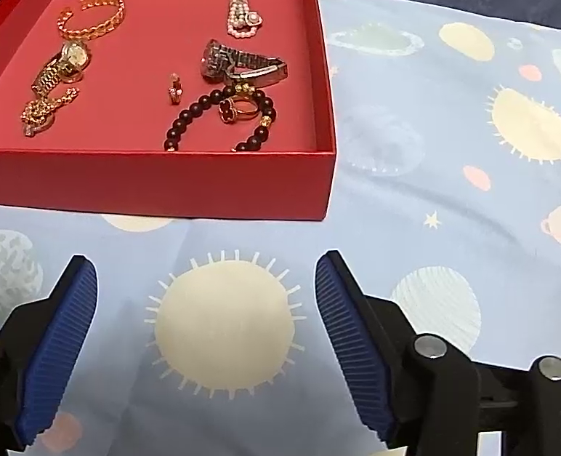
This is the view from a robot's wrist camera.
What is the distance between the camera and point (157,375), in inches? 7.1 in
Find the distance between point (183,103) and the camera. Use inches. 10.4 in
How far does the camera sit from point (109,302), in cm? 19.6 cm
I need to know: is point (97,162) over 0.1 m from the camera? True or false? True
